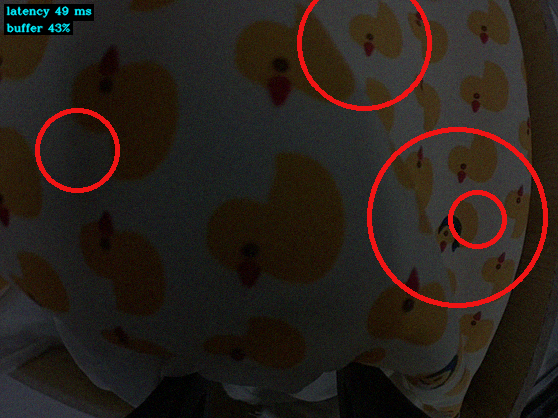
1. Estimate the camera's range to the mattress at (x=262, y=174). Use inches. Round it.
2
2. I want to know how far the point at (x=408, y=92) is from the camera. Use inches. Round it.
3
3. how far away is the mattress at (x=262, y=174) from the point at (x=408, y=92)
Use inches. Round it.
2
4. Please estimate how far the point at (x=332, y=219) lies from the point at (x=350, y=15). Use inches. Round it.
2
